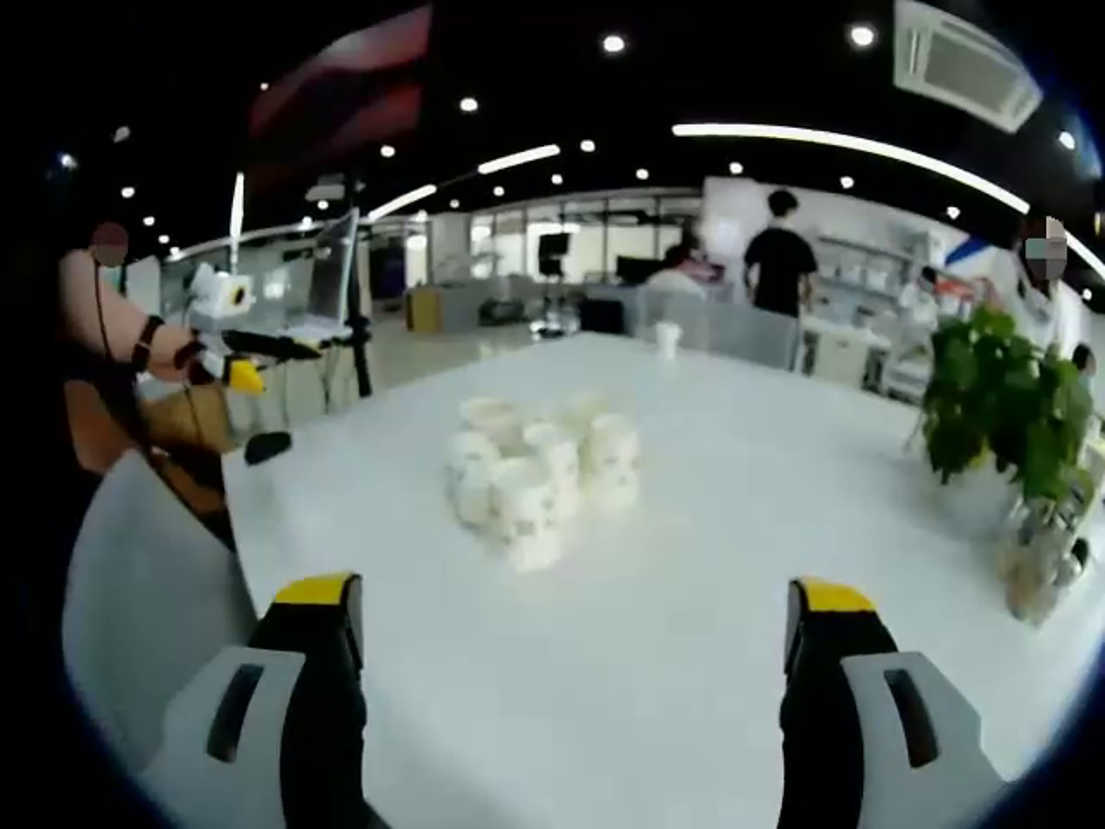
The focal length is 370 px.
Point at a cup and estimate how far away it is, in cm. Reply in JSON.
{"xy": [524, 493], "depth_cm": 28.7}
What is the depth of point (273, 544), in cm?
28.9
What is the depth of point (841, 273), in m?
3.346
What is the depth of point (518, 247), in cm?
529.4
